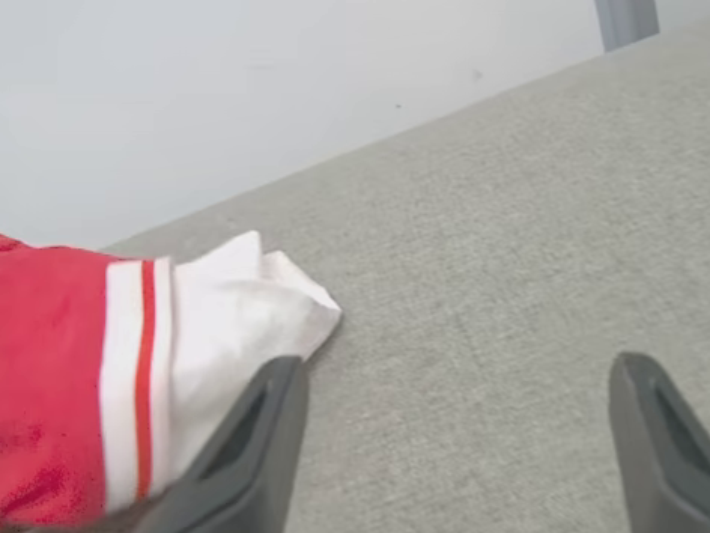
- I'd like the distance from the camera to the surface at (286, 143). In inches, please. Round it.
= 23
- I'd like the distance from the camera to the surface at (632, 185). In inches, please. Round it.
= 10
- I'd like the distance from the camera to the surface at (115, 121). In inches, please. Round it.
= 22
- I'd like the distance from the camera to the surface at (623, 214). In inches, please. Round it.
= 10
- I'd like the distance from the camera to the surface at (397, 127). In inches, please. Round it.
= 23
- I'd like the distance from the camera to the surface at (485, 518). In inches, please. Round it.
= 7
